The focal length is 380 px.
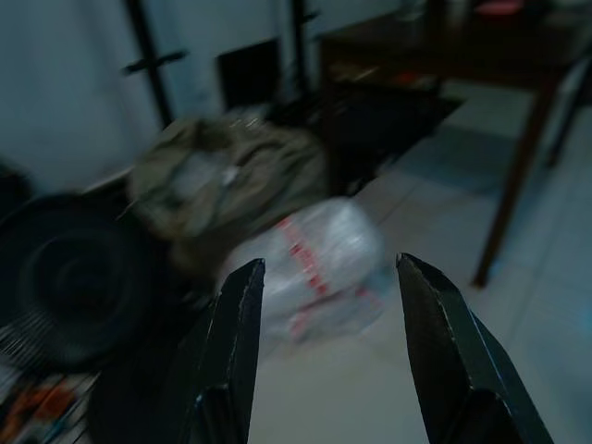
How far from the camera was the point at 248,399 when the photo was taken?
0.091 m

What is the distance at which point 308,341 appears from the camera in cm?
101.4

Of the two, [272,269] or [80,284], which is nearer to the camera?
[80,284]

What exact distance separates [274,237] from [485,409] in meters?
0.965

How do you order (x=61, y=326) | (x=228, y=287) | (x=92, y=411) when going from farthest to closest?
(x=92, y=411)
(x=61, y=326)
(x=228, y=287)

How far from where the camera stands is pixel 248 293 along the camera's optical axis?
0.094 metres

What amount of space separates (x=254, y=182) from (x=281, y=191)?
0.353ft

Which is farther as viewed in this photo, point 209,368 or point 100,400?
point 100,400

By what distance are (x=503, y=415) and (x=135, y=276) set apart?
2.654 feet

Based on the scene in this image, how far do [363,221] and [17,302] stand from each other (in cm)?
79.1

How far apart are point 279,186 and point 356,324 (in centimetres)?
44.2

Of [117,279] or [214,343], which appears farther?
[117,279]

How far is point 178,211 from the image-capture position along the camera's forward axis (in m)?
0.963

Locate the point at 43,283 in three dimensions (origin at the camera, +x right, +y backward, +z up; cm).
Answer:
(-45.0, -65.4, -11.2)

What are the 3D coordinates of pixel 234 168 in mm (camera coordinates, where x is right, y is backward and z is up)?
(-177, -1015, 136)

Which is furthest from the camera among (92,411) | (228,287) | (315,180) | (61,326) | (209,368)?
(315,180)

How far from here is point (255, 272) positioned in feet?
0.397

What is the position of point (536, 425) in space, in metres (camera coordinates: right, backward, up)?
(0.040, -0.064, -0.035)

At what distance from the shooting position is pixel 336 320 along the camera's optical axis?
1023 millimetres

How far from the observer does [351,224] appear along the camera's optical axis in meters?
1.017

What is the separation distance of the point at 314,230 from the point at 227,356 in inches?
36.52

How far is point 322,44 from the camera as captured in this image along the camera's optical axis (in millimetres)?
1081

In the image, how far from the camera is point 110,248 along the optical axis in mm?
745
